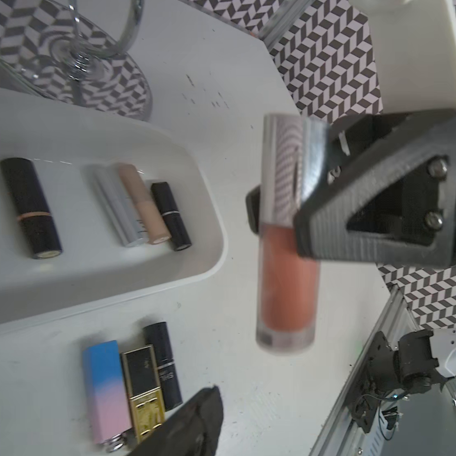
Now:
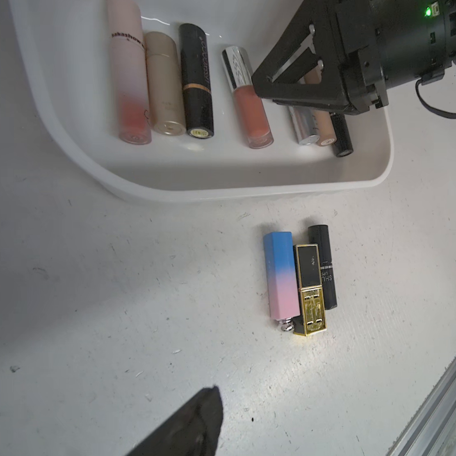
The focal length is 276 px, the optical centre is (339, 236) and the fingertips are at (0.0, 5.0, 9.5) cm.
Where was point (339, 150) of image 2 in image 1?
[176, 245]
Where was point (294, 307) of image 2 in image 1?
[123, 420]
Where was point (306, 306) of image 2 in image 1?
[139, 415]
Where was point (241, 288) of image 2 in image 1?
[49, 419]
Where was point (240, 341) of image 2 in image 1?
out of view
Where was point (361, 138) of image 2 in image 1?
[198, 231]
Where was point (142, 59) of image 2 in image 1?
out of view
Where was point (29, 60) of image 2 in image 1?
out of view
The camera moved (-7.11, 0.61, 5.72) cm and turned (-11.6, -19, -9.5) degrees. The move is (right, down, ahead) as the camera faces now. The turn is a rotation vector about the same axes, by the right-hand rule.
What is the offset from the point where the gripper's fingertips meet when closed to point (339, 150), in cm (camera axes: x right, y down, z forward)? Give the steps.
In image 1: (176, 245)
Lens distortion: small
Without the rotation = (176, 245) rotated by (11.6, 19, 9.5) degrees = (285, 173)
Parallax in x = 285 − 339 = -54 px
Pixels from centre = 285 − 339 = -54 px
Depth = (focal length × move right − pixels from centre × move ahead) ÷ parallax = (276 × (-7.11) − (-54) × 5.72) ÷ (-54) = (-1962.36 − (-308.88)) ÷ (-54) = -1653.48 ÷ (-54) = 30.6 cm
Right of the camera ≈ 0.0 cm
Down from the camera ≈ -9.0 cm
Offset = (right, down, depth) − fingertips = (0.0, -9.0, 30.6) − (0.0, 5.0, 9.5) = (0.0, -14.0, 21.1) cm
Is that point where the fingertips would close? no
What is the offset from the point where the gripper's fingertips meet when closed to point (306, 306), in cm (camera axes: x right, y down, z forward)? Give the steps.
In image 1: (139, 415)
Lens distortion: small
Without the rotation = (139, 415) rotated by (11.6, 19, 9.5) degrees = (249, 304)
Parallax in x = 249 − 306 = -57 px
Pixels from centre = 249 − 339 = -90 px
Depth = (focal length × move right − pixels from centre × move ahead) ÷ parallax = (276 × (-7.11) − (-90) × 5.72) ÷ (-57) = (-1962.36 − (-514.8)) ÷ (-57) = -1447.56 ÷ (-57) = 25.4 cm
Right of the camera ≈ -3.1 cm
Down from the camera ≈ 6.0 cm
Offset = (right, down, depth) − fingertips = (-3.1, 6.0, 25.4) − (0.0, 5.0, 9.5) = (-3.1, 1.0, 15.9) cm
Is that point where the fingertips would close? no
